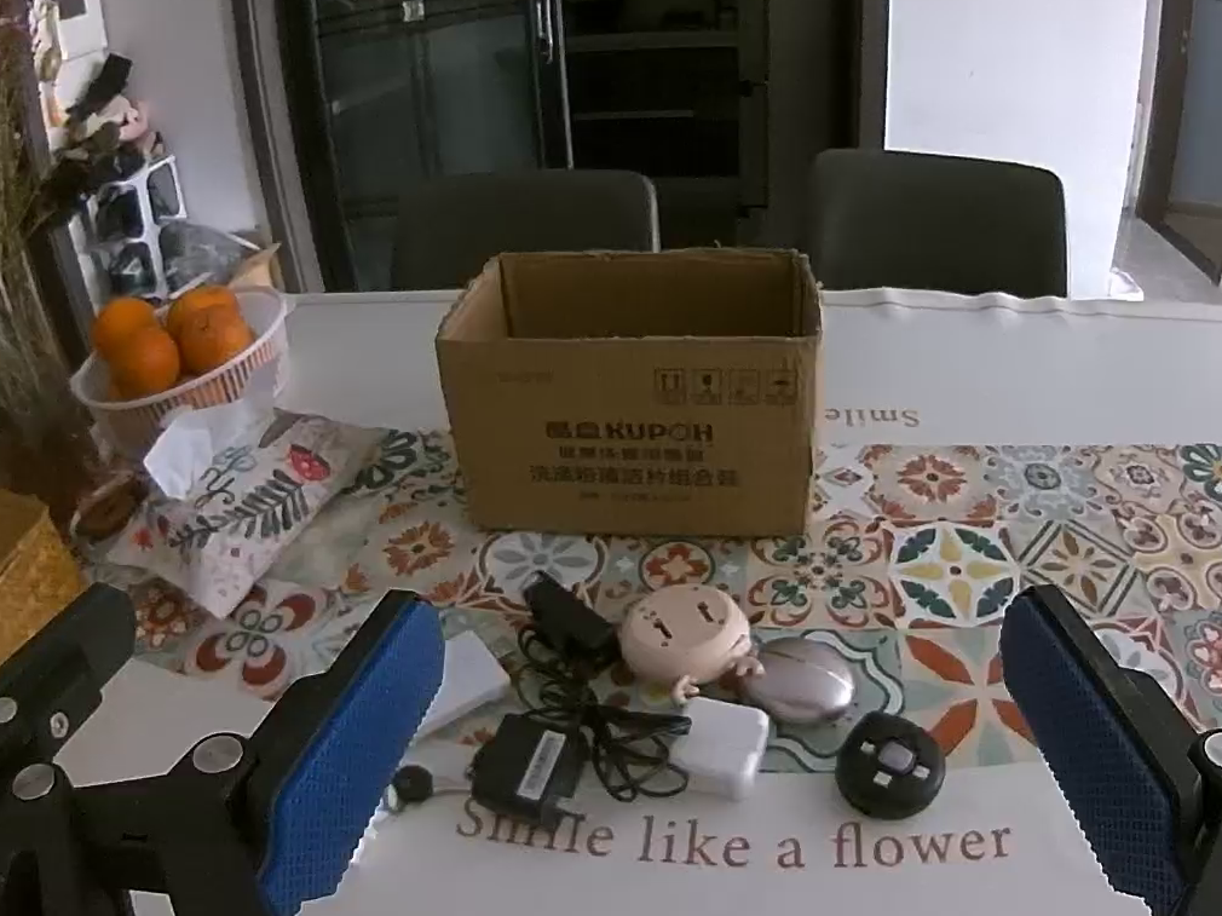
Suppose the image is cut down the middle and the two halves trade places. Would the patterned tissue pouch then sit in the left-hand half?
A. yes
B. no
Answer:
B. no
Does moving the black round remote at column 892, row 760 rightward, as the camera sees it, eat into the gap between it and the patterned tissue pouch?
A. yes
B. no
Answer:
B. no
Suppose a gap were cut just big enough for the cardboard box at column 617, row 393 to drop through. Could the white charger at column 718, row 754 be dropped through it?
A. yes
B. no
Answer:
A. yes
If the photo is trimmed a little at a time from the top, which of the black round remote or the patterned tissue pouch gets cut off first?
A. the black round remote
B. the patterned tissue pouch
Answer:
B. the patterned tissue pouch
Would someone be mistaken to describe the cardboard box at column 617, row 393 as smaller than the black round remote?
A. yes
B. no
Answer:
A. yes
